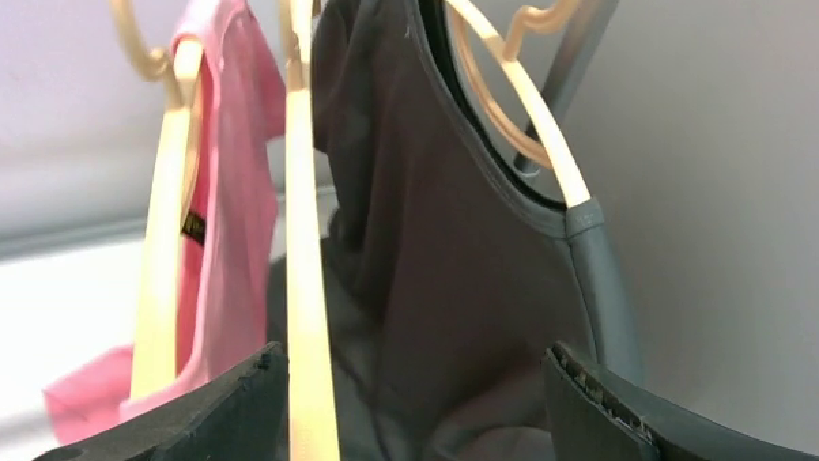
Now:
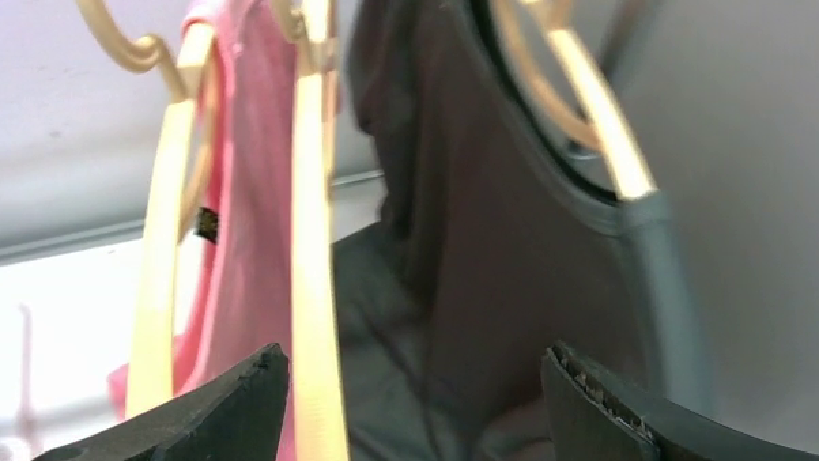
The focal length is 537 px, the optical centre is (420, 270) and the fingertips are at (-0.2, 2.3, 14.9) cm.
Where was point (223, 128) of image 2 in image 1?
[209, 136]
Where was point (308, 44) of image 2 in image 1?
[299, 61]
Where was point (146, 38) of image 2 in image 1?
[156, 51]
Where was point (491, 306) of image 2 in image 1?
[444, 310]
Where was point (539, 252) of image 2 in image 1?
[492, 256]
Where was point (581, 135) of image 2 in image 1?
[530, 152]
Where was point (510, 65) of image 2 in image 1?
[467, 91]
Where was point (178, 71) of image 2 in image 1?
[178, 81]
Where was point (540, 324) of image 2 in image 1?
[491, 325]
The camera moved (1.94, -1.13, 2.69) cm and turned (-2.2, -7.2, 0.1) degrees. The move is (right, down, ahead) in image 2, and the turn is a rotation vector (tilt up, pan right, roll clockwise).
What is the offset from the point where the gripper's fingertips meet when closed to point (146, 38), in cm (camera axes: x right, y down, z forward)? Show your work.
Match in image 1: (156, 51)
Lens distortion: small
With the camera's turn undone = (156, 51) rotated by (2.2, 7.2, -0.1) degrees = (231, 39)
Shift in x = 231 − 146 = 85 px
Pixels from centre = 231 − 420 = -189 px
Depth = (focal length × move right − pixels from centre × move ahead) / shift = (537 × 1.94 − (-189) × 2.69) / 85 = (1041.78 − (-508.41)) / 85 = 1550.19 / 85 = 18.2 cm
Right of the camera ≈ -9.4 cm
Down from the camera ≈ -8.0 cm
Offset = (right, down, depth) − fingertips = (-9.4, -8.0, 18.2) − (-0.2, 2.3, 14.9) = (-9.2, -10.3, 3.3) cm
Is that point where the fingertips would close? no
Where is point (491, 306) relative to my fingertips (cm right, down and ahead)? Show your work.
Match in image 1: (444, 310)
Lens distortion: small
With the camera's turn undone = (444, 310) rotated by (2.2, 7.2, -0.1) degrees = (512, 290)
Shift in x = 512 − 491 = 21 px
Pixels from centre = 512 − 420 = 92 px
Depth = (focal length × move right − pixels from centre × move ahead) / shift = (537 × 1.94 − 92 × 2.69) / 21 = (1041.78 − 247.48) / 21 = 794.3 / 21 = 37.8 cm
Right of the camera = (x − centre x) × depth / focal length = (491 − 420) × 37.8 / 537 = 5.0 cm
Down from the camera = (y − centre y) × depth / focal length = (306 − 270) × 37.8 / 537 = 2.5 cm
Offset = (right, down, depth) − fingertips = (5.0, 2.5, 37.8) − (-0.2, 2.3, 14.9) = (5.2, 0.2, 22.9) cm
Is that point where the fingertips would close? no
